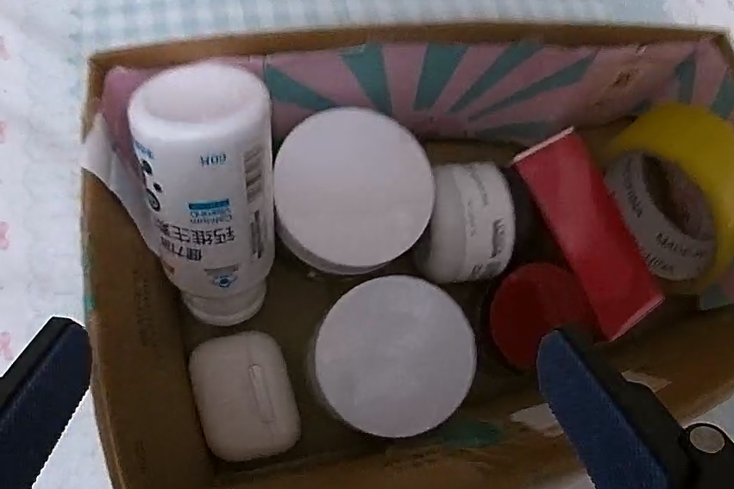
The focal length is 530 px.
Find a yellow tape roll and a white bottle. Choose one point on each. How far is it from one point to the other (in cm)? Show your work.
Yellow tape roll: at (687, 184), depth: about 20.9 cm
White bottle: at (204, 189), depth: about 17.1 cm
Difference across the image: about 21.3 cm
Depth difference = 20.9 - 17.1 = 3.8 cm
Total distance = sqrt(difference across the image^2 + depth difference^2) = sqrt(21.3^2 + 3.8^2) = 21.6 cm
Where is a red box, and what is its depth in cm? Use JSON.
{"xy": [585, 234], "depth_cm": 23.2}
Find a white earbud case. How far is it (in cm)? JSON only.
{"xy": [244, 397], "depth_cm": 21.7}
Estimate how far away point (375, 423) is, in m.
0.194
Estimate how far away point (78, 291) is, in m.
0.240
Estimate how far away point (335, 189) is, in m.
0.212
